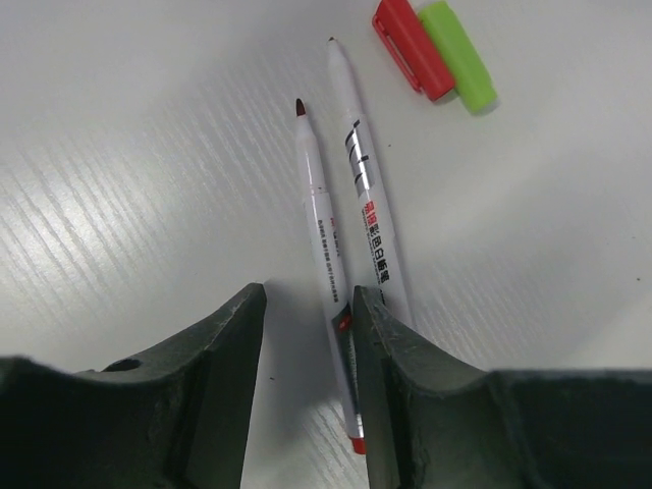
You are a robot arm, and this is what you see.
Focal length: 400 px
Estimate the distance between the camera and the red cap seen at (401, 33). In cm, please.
14.2 cm
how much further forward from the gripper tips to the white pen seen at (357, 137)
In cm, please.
4.1 cm
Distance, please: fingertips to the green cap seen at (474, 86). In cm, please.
9.5 cm
